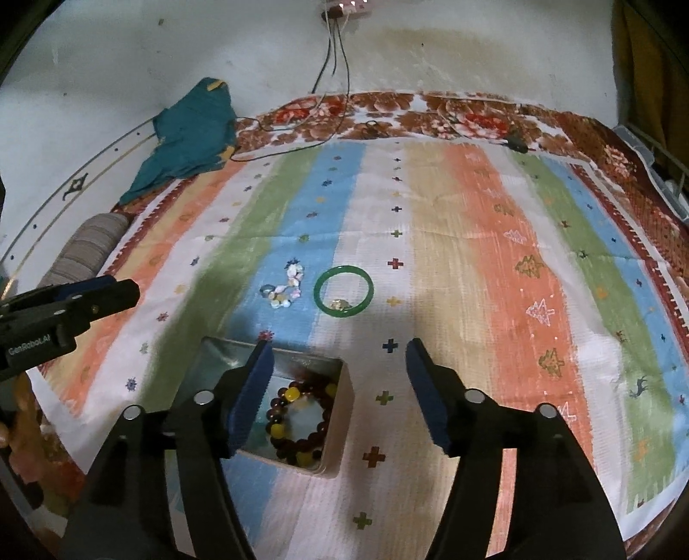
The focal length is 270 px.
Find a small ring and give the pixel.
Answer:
[266, 291]

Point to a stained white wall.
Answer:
[473,56]

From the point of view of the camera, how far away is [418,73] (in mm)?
701

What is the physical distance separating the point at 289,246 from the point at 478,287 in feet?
0.901

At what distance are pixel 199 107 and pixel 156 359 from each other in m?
1.036

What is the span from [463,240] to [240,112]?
3.529 feet

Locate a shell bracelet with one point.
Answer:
(287, 289)

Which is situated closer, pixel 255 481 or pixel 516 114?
pixel 255 481

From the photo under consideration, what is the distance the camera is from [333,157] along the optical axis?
23.35 inches

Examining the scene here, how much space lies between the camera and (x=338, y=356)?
0.878 ft

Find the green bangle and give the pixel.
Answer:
(342,291)

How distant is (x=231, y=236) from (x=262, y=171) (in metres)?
0.258

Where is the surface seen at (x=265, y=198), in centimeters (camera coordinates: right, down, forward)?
(-16.2, -17.0, 51.0)

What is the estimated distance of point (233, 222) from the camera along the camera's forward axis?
472 mm

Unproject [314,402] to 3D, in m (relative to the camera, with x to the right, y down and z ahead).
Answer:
(-0.028, 0.116, 0.235)

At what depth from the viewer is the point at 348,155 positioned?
0.589 m

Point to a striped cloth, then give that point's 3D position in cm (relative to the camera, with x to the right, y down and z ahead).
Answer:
(473, 258), at (17.3, -3.1, 32.2)

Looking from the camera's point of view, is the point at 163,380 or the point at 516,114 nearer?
the point at 163,380

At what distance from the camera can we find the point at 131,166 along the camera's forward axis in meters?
0.785

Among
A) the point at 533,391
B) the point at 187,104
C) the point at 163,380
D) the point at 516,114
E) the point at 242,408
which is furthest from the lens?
the point at 187,104

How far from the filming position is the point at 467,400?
0.232ft

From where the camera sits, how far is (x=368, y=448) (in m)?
0.194

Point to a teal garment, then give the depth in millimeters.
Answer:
(190, 134), 729 millimeters
